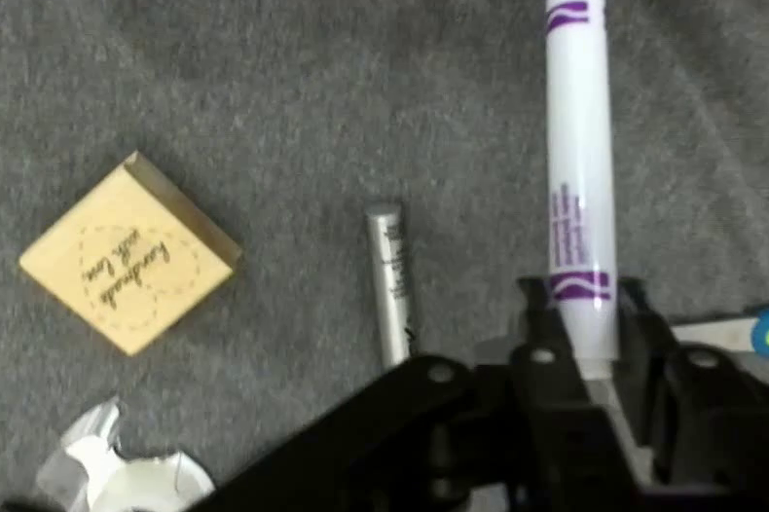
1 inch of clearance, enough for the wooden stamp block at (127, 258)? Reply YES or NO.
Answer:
NO
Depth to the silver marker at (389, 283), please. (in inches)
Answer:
10.8
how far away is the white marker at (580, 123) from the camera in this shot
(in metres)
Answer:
0.165
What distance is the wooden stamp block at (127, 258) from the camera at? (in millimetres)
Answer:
245
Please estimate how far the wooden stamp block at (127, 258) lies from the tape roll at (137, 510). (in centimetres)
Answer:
11.9
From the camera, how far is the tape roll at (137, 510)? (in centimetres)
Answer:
29.7
